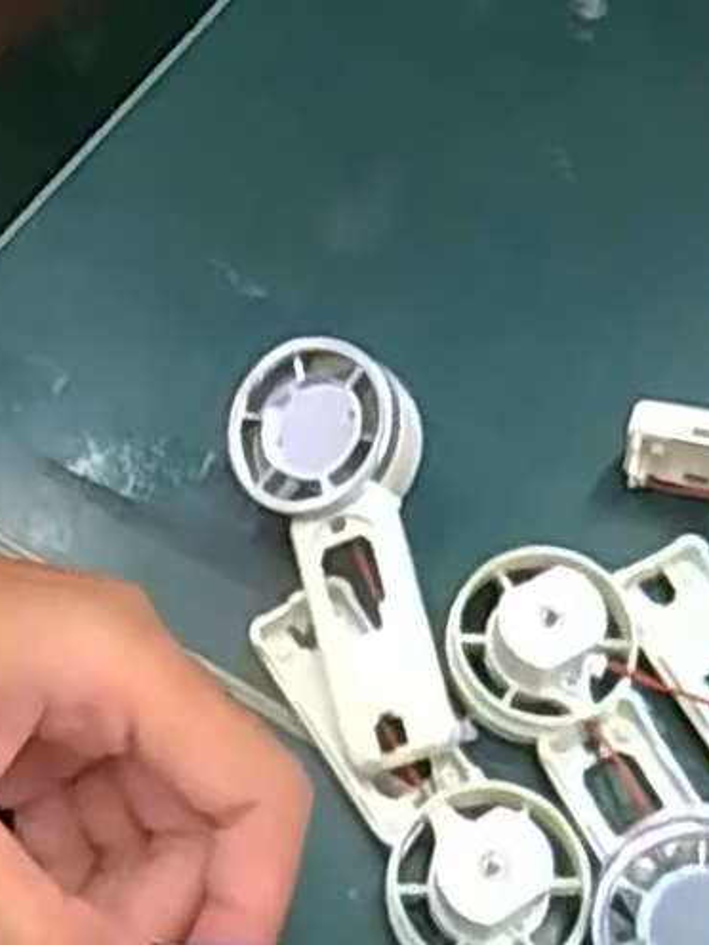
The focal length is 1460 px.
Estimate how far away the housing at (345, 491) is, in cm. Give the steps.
Opposite edges: (285, 340), (447, 749)
True size ≈ 9.5 cm
Size in pixels = sqrt((447 - 285)^2 + (749 - 340)^2) = 440 px
Depth = focal length * true size / size in pixels = 1460 * 9.5 / 440 = 31.5 cm
